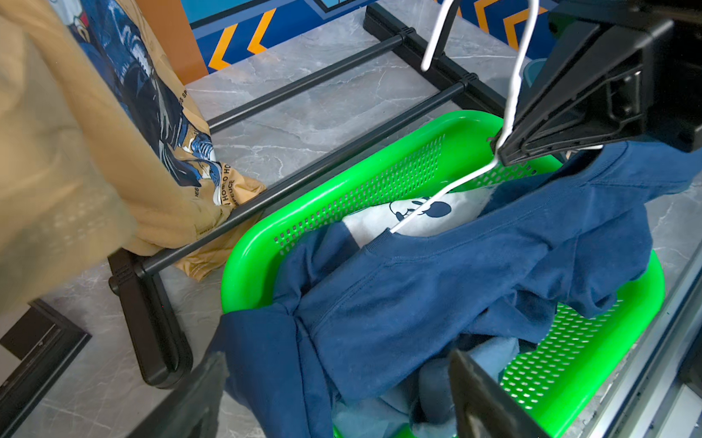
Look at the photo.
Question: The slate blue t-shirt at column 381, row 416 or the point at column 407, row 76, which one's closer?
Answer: the slate blue t-shirt at column 381, row 416

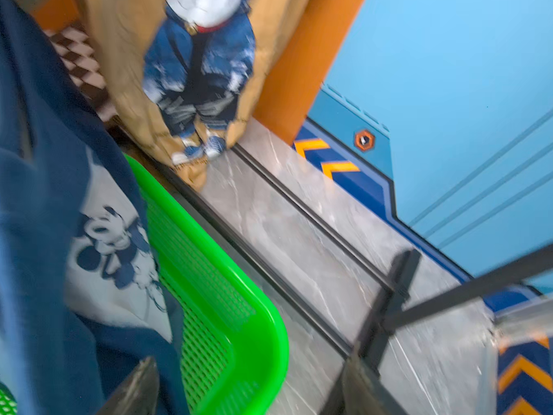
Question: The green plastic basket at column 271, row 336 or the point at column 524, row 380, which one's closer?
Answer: the green plastic basket at column 271, row 336

